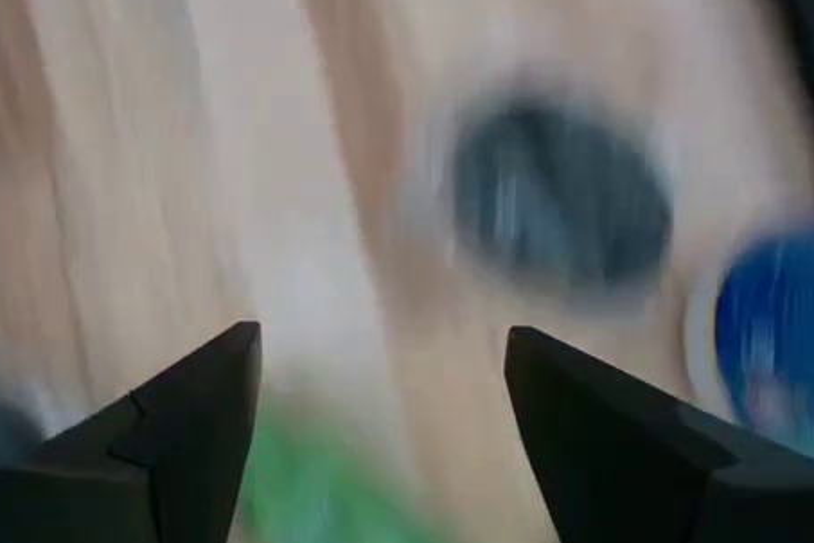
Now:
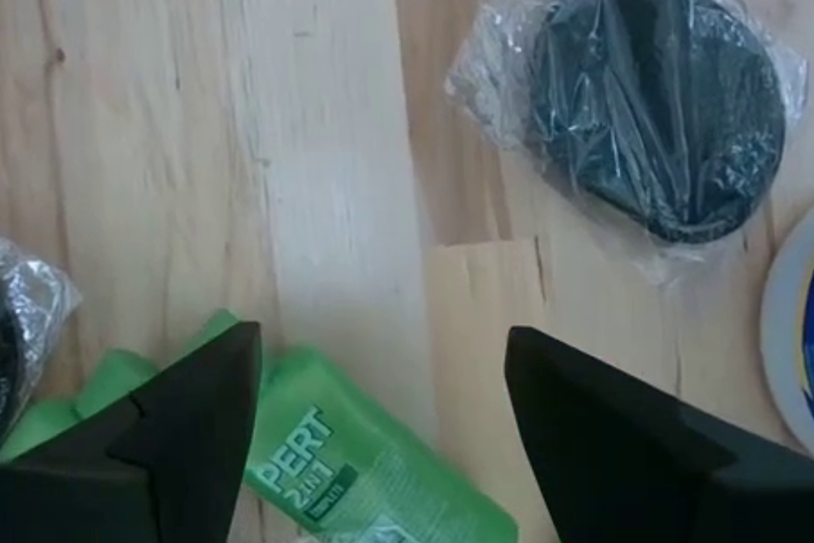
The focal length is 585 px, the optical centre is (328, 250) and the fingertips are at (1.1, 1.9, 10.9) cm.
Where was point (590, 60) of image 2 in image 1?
[502, 170]
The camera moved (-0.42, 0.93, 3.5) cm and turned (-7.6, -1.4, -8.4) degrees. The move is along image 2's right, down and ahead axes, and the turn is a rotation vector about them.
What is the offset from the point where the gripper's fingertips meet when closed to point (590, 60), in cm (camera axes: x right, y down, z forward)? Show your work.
In image 1: (502, 170)
Lens distortion: small
Without the rotation = (502, 170) rotated by (7.6, 1.4, 8.4) degrees = (538, 117)
Shift in y = 117 - 60 = 57 px
Pixels from centre = 117 - 250 = -133 px
Depth = (focal length * move down - pixels from centre * move ahead) / shift = (585 * 0.93 - (-133) * 3.5) / 57 = (544.05 - (-465.5)) / 57 = 1009.55 / 57 = 17.7 cm
Right of the camera = (x - centre x) * depth / focal length = (590 - 328) * 17.7 / 585 = 7.9 cm
Down from the camera = (y - centre y) * depth / focal length = (60 - 250) * 17.7 / 585 = -5.7 cm
Offset = (right, down, depth) - fingertips = (7.9, -5.7, 17.7) - (1.1, 1.9, 10.9) = (6.8, -7.6, 6.8) cm
If I closed now, would that point be between the fingertips? no
